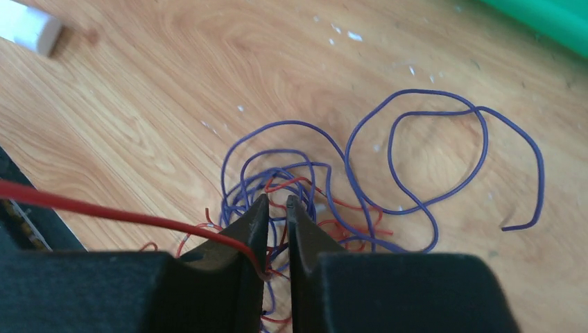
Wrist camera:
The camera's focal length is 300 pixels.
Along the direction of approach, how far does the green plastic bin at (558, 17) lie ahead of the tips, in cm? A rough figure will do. 4 centimetres.
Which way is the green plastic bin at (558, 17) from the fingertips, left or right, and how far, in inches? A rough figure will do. 4 inches to the right.
